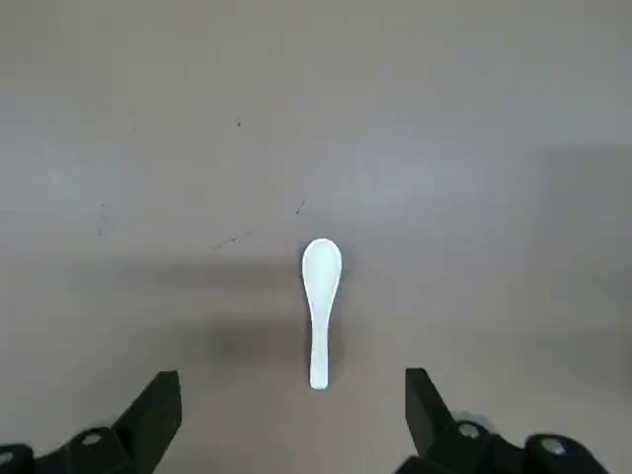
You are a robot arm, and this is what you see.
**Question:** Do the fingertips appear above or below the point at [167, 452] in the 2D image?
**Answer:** The fingertips appear above the point at [167, 452] in the 2D image.

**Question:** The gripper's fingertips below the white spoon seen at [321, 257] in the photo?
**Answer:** Yes.

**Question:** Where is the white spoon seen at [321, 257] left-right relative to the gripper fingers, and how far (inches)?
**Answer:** 0.5 in to the right.

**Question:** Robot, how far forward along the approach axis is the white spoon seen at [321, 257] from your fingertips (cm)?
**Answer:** 18.9 cm ahead.

